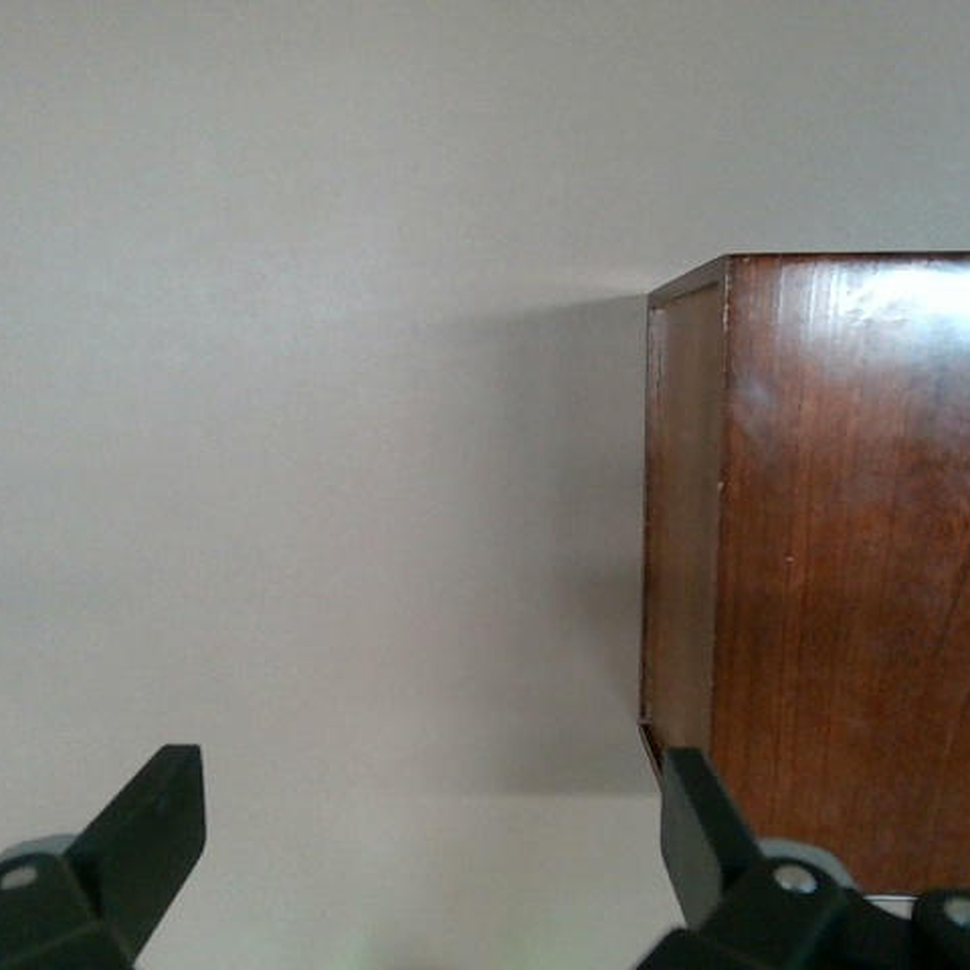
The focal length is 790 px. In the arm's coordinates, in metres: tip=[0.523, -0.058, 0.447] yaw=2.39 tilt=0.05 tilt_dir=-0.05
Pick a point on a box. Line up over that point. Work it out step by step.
Box: pixel (920, 566)
Going straight down, the gripper lands at: (488, 505)
Error right in the picture ≈ 0.226 m
Error up in the picture ≈ -0.008 m
Picture right, in the arm's axes = (cos(yaw), sin(yaw)) = (cos(2.39), sin(2.39)) = (-0.731, 0.683)
Picture up, in the arm's axes = (-sin(yaw), cos(yaw)) = (-0.683, -0.731)
Move = error right · picture right + error up · picture up = 0.226 · (-0.731, 0.683) + (-0.008) · (-0.683, -0.731) = (-0.160, 0.160) m
Target = tip + move = (0.523, -0.058) + (-0.160, 0.160) = (0.363, 0.102) m
Distance to move = √((-0.160)² + 0.160²) = 0.226 m
Lined up before moving (within 0.02 m)? 0.226 ≥ 0.02, so no
